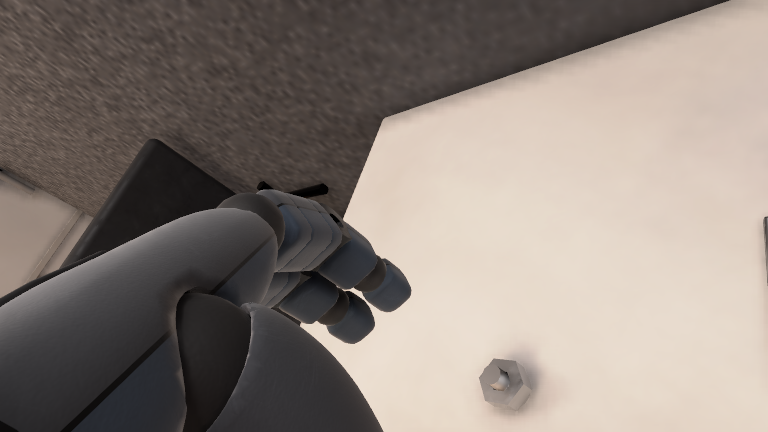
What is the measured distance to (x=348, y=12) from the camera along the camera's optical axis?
61.9 cm

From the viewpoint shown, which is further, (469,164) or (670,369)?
(469,164)

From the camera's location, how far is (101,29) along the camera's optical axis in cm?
81.1

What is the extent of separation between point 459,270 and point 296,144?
21.39 inches

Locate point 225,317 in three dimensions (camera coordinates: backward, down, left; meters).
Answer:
(-0.071, 0.015, 0.024)

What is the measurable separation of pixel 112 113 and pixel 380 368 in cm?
91.5

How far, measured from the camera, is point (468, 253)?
50.1cm

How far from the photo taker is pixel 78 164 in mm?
1401

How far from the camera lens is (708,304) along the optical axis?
1.090 feet

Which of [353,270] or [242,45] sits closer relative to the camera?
[353,270]

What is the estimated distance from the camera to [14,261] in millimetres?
1660

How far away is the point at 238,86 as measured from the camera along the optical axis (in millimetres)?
830

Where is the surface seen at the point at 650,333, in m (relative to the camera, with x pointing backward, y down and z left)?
(-0.346, 0.086, -0.194)

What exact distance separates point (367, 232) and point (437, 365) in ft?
0.769

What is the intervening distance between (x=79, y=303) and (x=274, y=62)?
746mm

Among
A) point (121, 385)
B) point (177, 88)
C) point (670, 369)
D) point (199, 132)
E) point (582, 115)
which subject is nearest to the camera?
point (121, 385)

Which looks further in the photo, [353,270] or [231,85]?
[231,85]

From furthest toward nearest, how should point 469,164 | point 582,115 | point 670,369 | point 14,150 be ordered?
point 14,150, point 469,164, point 582,115, point 670,369

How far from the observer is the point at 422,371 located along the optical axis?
45.6cm

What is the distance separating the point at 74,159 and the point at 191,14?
911 millimetres

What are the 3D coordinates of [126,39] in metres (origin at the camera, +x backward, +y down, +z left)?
(-0.813, -0.303, 0.441)

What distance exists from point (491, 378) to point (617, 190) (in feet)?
0.673

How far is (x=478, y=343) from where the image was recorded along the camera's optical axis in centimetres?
43.3
